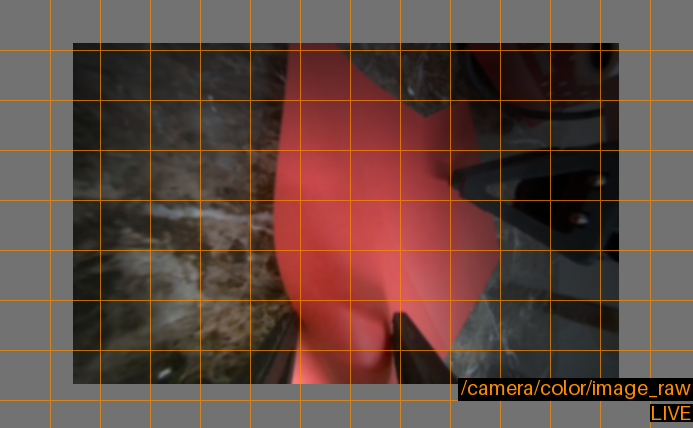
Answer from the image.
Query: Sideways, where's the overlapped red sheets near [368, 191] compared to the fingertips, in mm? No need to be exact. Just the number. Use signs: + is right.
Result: 14
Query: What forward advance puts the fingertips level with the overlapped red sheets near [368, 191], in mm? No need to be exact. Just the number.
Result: 46
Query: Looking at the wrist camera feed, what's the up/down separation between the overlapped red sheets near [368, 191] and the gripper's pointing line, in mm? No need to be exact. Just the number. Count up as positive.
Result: 47
